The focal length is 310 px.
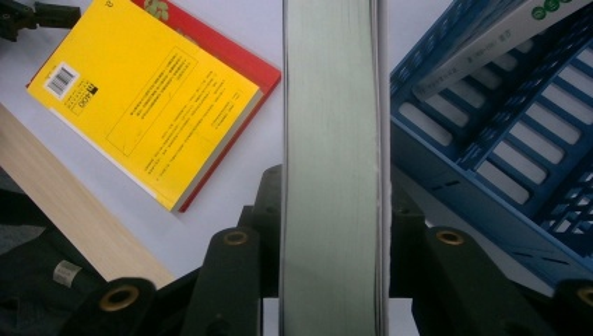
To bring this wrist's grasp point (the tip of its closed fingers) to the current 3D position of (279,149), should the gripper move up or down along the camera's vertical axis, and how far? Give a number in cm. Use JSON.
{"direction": "up", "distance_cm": 2.6}

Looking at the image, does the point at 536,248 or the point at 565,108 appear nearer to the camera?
the point at 536,248

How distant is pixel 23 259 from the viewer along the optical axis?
0.439 metres

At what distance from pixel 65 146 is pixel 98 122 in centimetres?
7.0

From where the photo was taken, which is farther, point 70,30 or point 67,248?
point 67,248

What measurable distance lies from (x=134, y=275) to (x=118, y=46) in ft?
0.803

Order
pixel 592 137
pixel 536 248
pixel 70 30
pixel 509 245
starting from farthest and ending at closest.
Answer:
pixel 70 30, pixel 592 137, pixel 509 245, pixel 536 248

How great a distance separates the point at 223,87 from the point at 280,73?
0.060 meters

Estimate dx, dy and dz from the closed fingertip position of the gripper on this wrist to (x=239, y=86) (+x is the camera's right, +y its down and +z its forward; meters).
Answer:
(-0.063, -0.085, 0.180)

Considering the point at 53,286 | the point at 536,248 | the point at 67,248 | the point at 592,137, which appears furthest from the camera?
the point at 67,248

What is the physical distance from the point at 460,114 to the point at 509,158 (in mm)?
59

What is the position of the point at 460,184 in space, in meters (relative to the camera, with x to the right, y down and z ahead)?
(0.115, 0.011, 0.212)

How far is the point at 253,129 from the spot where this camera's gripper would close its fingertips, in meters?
0.215

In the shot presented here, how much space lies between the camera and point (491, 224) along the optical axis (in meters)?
0.234

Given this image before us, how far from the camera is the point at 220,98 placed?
29.4 cm

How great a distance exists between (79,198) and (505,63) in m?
0.477

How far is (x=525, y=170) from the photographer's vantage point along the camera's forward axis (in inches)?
10.78

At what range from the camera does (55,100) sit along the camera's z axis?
32.1 centimetres

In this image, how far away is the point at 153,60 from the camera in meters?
0.310

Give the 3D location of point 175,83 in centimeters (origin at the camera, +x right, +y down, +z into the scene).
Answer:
(-12.0, -8.5, 30.3)

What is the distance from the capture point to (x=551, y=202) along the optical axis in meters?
0.256

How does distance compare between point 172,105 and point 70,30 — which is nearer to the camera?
point 172,105

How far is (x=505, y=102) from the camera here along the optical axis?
26.5cm

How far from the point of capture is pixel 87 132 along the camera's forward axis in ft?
1.016

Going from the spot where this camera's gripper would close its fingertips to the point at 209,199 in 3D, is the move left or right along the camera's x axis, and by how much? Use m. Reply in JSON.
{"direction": "left", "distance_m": 0.097}

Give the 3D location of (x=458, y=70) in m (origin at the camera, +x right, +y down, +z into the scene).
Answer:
(0.118, -0.071, 0.220)

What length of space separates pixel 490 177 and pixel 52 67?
0.459 metres
